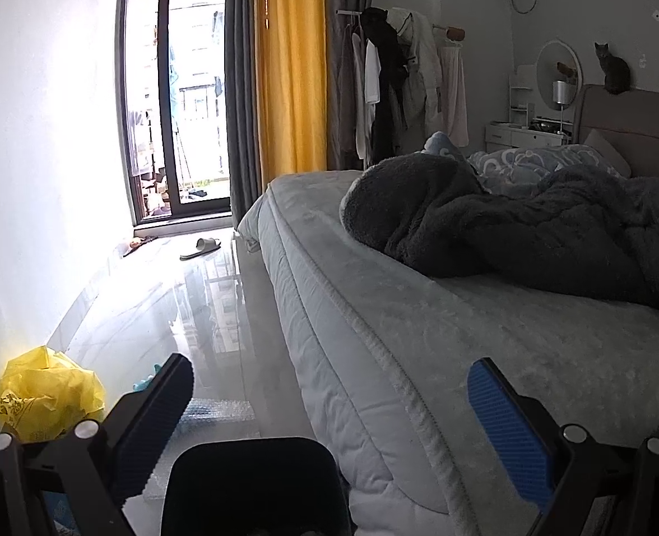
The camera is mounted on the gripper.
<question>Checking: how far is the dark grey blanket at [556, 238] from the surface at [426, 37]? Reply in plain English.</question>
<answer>The direct distance between the dark grey blanket at [556, 238] and the surface at [426, 37] works out to 196 cm.</answer>
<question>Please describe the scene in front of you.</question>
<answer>This is a bedroom with a large bed covered in pale bedding and a rumpled dark grey blanket. To the left, a shiny tiled floor leads to a bright glass door beside grey and yellow curtains. Clothes hang on a rack at the back, and a round mirror stands on a white dressing table.</answer>
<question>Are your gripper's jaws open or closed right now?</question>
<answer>Wide open</answer>
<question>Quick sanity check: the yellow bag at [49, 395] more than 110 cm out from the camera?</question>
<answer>no</answer>
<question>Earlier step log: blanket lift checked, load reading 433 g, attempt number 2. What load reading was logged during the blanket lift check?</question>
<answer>The logged load reading was 433 g.</answer>
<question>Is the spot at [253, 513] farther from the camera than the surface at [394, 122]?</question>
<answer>no</answer>
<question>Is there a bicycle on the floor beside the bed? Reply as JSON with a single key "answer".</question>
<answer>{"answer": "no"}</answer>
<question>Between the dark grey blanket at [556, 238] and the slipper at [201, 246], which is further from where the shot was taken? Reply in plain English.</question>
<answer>Comparing the slipper at [201, 246] with the dark grey blanket at [556, 238], the object at greater depth is the slipper.</answer>
